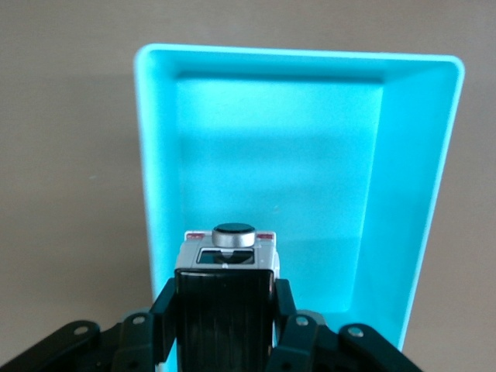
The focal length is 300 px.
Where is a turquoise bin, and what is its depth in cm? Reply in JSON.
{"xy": [318, 147], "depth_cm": 33.5}
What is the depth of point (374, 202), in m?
0.339
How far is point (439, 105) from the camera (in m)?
0.242
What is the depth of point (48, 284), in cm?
35.9
